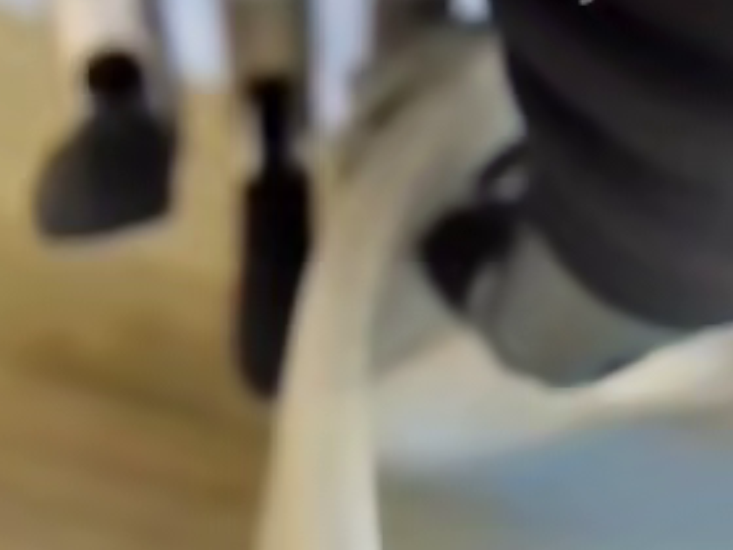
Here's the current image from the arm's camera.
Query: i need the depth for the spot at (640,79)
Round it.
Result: approx. 6 cm
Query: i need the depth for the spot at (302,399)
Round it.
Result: approx. 10 cm
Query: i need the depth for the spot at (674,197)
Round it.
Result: approx. 7 cm
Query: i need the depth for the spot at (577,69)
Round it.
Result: approx. 7 cm
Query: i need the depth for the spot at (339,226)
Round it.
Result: approx. 11 cm
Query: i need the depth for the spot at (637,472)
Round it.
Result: approx. 16 cm
